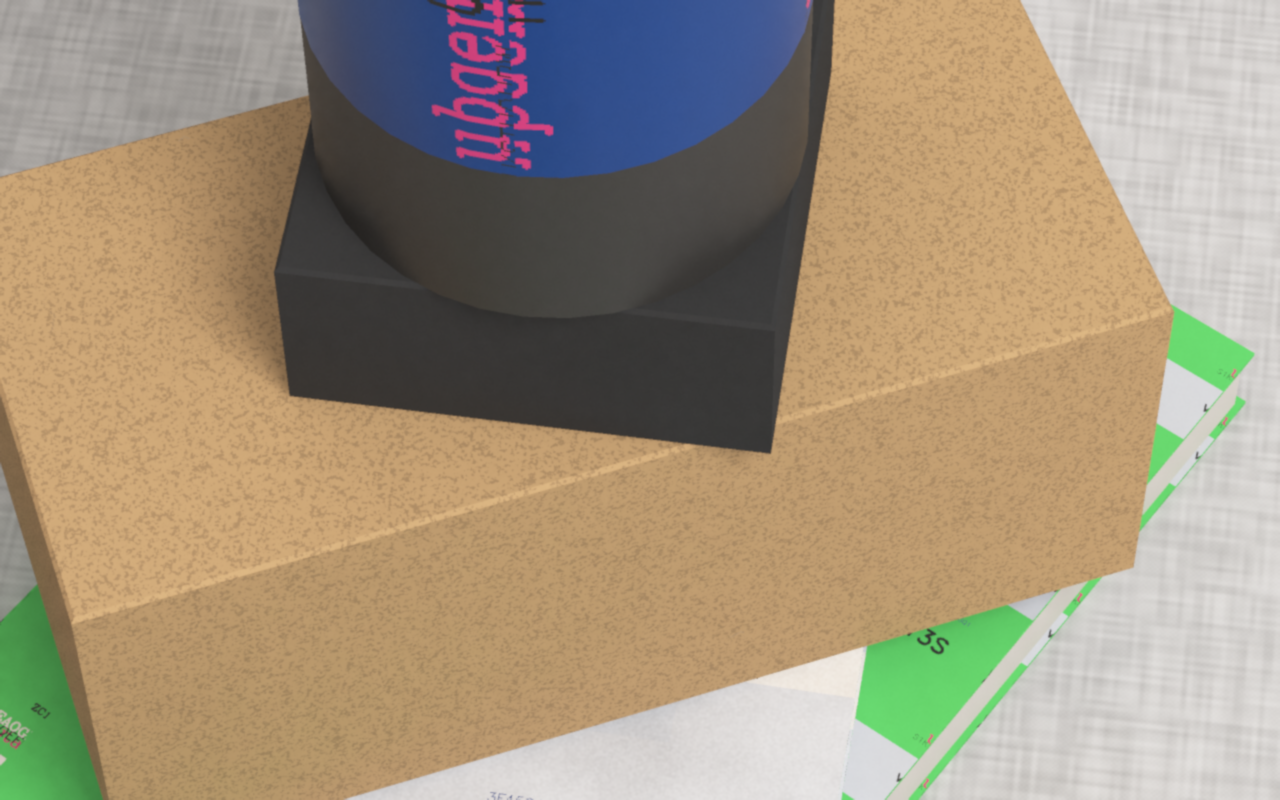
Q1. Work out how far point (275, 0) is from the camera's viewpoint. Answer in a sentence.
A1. Relative to the camera, point (275, 0) sits at a depth of 101.4 cm.

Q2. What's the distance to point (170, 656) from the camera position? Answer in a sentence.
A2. The camera sees point (170, 656) at a depth of 79.9 cm.

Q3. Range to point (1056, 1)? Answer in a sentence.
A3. The scene depth at point (1056, 1) is 101.3 cm.

